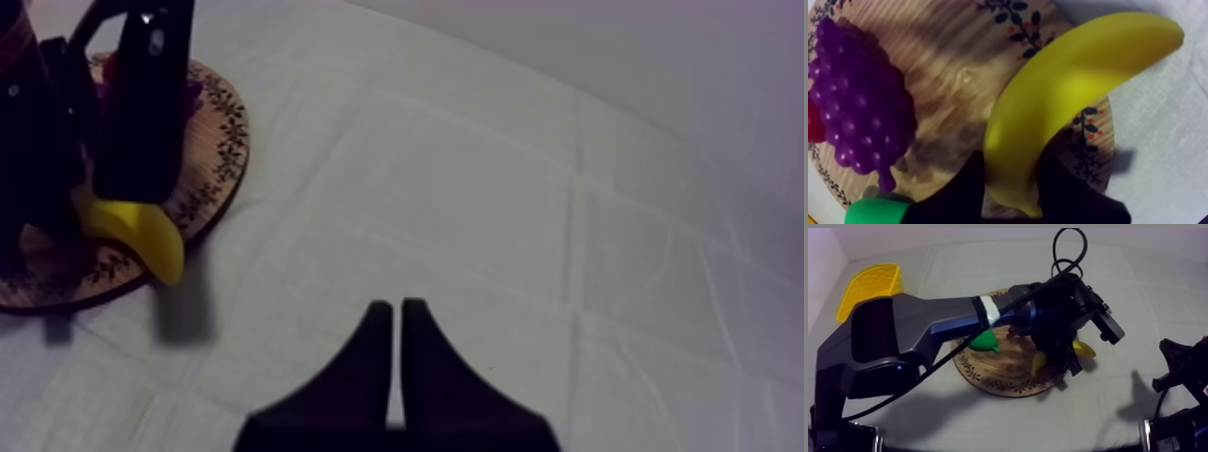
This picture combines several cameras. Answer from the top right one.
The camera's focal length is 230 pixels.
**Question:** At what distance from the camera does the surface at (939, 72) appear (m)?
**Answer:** It's 0.141 meters away.

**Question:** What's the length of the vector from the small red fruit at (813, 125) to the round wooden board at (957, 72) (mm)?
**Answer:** 142 millimeters or so.

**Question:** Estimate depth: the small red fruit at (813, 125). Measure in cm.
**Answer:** Around 14.7 centimeters.

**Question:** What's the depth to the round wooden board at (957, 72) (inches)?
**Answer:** 5.5 inches.

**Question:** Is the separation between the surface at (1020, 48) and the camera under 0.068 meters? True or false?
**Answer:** false

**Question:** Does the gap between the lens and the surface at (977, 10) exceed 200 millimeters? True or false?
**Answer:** false

